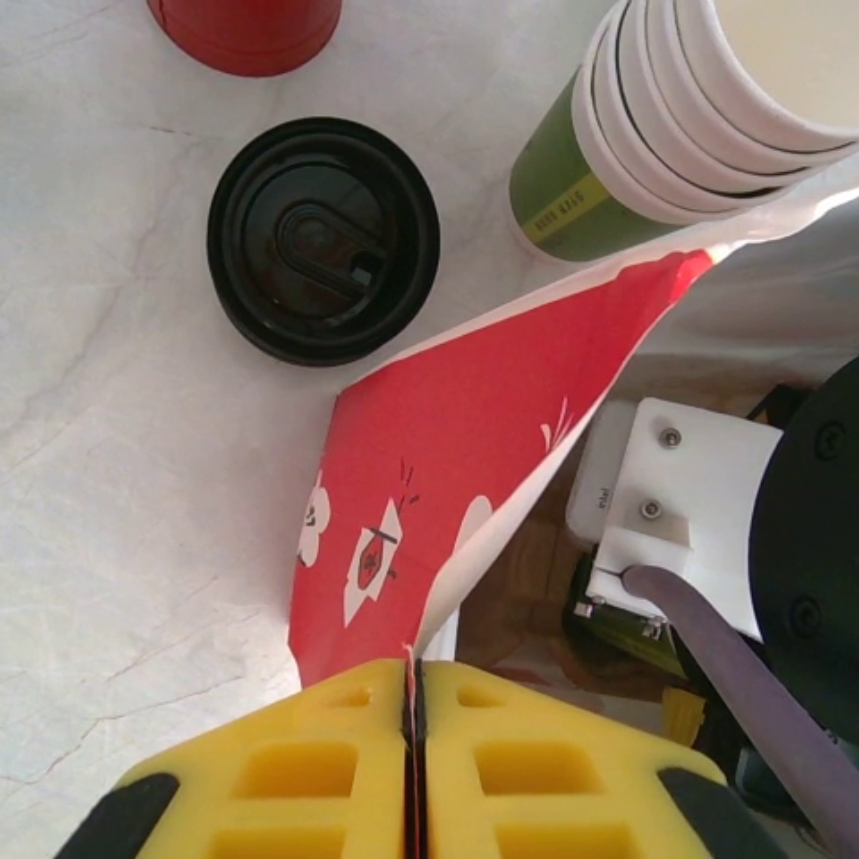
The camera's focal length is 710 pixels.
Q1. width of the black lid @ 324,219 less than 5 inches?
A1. yes

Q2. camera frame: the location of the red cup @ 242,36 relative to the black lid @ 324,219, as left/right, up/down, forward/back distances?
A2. left: 1.5 inches, up: 3.3 inches, forward: 0.6 inches

